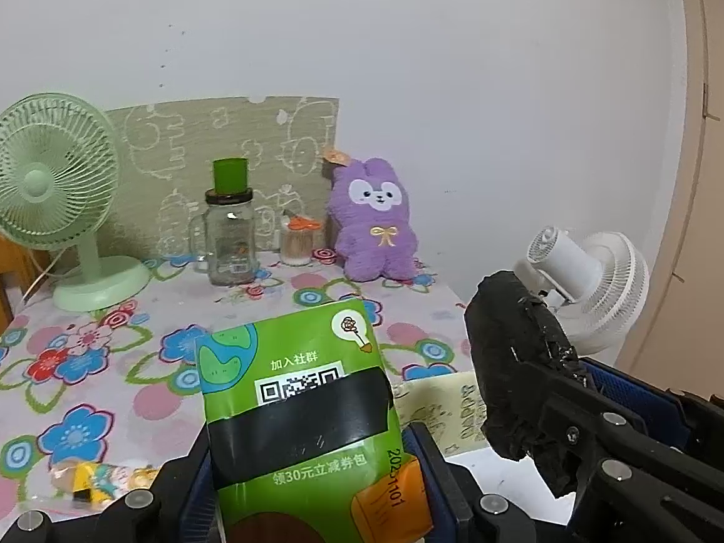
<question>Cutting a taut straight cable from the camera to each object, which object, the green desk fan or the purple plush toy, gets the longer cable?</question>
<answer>The purple plush toy</answer>
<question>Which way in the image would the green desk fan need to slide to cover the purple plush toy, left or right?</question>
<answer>Right</answer>
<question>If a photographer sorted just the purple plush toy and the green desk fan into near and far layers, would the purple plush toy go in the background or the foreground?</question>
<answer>The background</answer>
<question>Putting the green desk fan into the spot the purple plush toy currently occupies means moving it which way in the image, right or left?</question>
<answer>Right</answer>
